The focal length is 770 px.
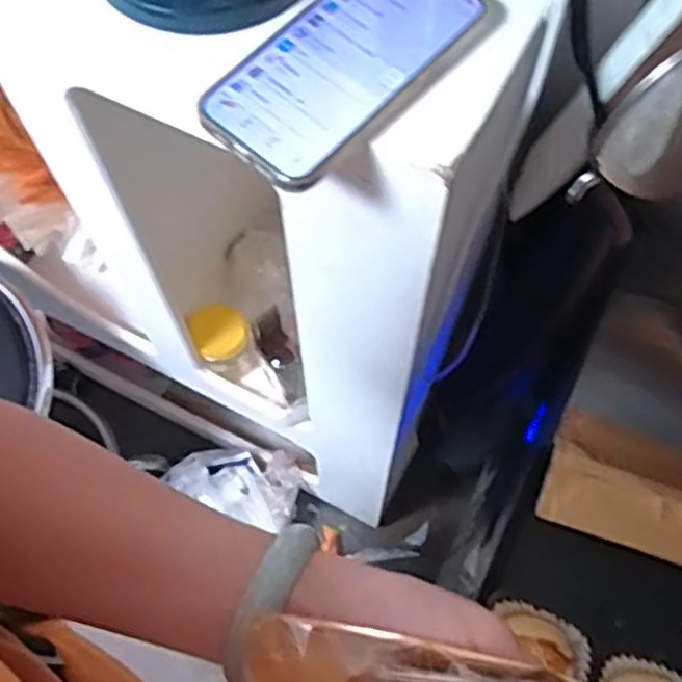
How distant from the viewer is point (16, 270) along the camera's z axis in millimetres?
1069

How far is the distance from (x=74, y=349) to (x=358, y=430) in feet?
2.198

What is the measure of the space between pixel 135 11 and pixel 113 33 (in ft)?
1.573

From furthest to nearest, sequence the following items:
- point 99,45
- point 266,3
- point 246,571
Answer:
point 99,45 > point 266,3 > point 246,571

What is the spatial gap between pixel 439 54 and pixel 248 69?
102 mm

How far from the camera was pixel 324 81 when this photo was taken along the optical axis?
414 mm

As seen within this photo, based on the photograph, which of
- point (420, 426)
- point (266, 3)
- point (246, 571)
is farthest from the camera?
point (420, 426)

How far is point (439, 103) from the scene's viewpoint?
1.407 ft

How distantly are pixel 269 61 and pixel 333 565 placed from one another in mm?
269

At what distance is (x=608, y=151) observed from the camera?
0.487 meters

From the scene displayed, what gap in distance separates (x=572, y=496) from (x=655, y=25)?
31.0 cm

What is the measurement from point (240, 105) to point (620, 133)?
23.4 centimetres

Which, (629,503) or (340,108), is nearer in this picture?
(340,108)

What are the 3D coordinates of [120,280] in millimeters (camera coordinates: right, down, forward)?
(-288, -79, 1010)

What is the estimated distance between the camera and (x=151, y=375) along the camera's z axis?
144.2cm

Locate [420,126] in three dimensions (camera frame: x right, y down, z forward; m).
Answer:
(0.044, -0.119, 0.429)

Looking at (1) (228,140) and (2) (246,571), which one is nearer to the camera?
(2) (246,571)

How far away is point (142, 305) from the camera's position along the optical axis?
105.9 centimetres

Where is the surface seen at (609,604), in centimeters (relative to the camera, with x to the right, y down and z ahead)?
(18.5, 18.2, 52.9)

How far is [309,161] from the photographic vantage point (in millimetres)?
396

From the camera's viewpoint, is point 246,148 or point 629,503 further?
point 629,503

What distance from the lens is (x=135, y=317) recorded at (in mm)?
1070

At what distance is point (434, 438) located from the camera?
3.262 feet
